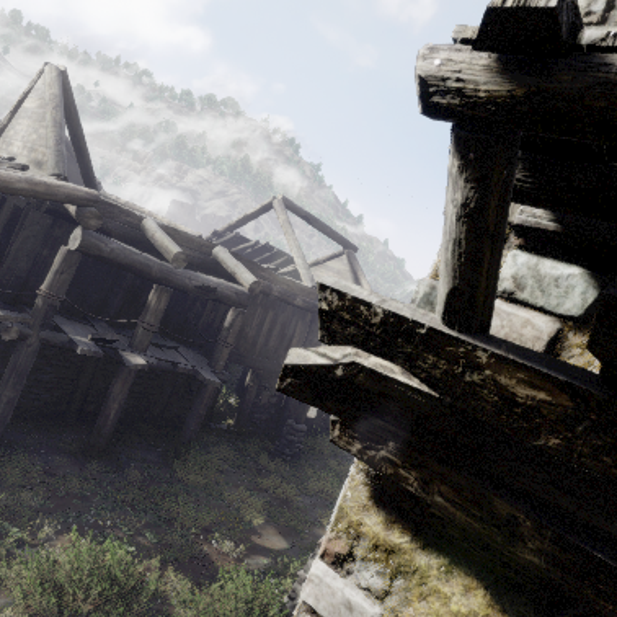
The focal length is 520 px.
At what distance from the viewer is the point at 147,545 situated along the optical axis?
32.2ft

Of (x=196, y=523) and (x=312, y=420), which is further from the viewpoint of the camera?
(x=312, y=420)

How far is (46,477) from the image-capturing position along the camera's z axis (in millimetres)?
10890

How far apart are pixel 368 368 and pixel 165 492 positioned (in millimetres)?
10541

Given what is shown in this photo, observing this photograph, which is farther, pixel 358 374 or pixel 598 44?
pixel 358 374

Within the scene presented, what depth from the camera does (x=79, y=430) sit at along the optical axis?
13.8m

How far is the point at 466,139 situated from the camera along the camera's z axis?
2214 millimetres

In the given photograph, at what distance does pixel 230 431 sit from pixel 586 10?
1593 centimetres

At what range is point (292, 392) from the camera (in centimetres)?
330

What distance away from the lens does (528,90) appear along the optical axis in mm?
1885

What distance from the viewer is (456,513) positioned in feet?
11.0

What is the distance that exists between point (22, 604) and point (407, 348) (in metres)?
7.00

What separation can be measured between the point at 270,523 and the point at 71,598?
19.3 feet

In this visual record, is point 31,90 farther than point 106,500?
Yes

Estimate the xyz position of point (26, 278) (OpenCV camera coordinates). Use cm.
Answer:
(-669, -67, 1286)

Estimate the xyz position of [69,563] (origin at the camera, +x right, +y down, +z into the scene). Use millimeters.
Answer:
(-3533, 3818, 7721)

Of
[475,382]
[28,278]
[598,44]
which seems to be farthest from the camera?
[28,278]

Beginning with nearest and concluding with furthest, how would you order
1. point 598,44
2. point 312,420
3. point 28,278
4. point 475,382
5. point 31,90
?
point 598,44
point 475,382
point 28,278
point 31,90
point 312,420

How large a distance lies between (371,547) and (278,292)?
14.0 metres

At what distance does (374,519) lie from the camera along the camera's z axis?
13.2 feet

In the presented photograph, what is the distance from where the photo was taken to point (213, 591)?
27.6 ft

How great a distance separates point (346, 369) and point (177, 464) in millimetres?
11816

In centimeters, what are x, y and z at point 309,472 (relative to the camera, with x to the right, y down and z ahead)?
(6, 526, 1632)
